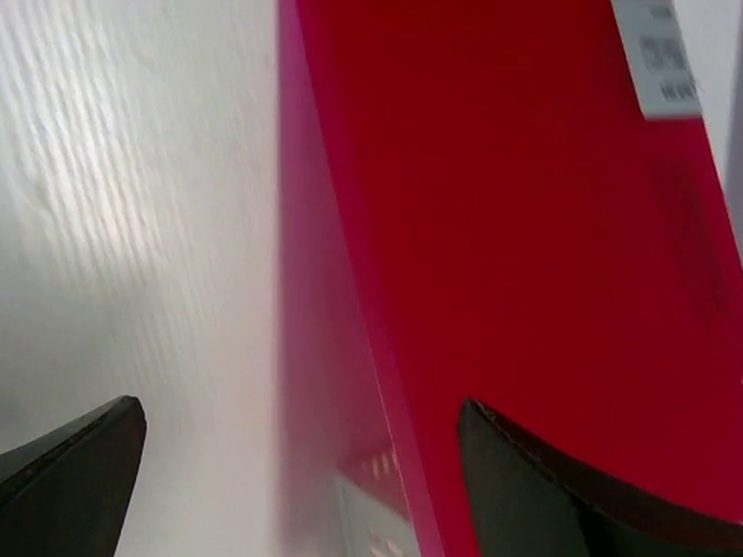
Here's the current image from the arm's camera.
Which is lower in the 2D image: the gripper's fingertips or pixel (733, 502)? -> pixel (733, 502)
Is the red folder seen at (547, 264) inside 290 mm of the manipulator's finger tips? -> yes
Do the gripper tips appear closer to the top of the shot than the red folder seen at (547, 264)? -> no
